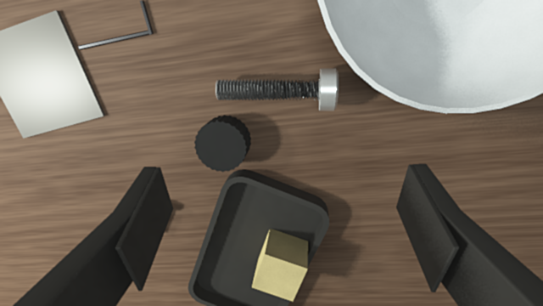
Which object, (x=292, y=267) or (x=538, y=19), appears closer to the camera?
(x=538, y=19)

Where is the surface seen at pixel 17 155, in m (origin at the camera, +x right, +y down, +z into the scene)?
(-0.242, 0.002, 0.292)

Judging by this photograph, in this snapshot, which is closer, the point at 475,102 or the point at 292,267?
the point at 475,102

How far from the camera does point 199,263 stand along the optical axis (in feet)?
0.950

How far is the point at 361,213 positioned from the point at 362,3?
0.551ft

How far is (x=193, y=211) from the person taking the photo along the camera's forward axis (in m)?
0.290

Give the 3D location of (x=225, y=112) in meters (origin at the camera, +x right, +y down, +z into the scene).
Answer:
(-0.038, -0.033, 0.254)

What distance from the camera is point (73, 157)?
0.285 meters

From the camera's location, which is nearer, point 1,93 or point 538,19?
point 538,19

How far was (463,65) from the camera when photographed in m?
0.202

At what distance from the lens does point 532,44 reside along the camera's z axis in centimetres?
18.7

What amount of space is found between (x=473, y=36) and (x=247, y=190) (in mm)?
204

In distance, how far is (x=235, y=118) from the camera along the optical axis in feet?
0.824

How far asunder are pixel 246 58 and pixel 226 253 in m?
0.184

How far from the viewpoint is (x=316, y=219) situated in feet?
0.901

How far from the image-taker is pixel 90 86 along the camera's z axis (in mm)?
257

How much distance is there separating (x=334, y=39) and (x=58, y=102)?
0.239 m
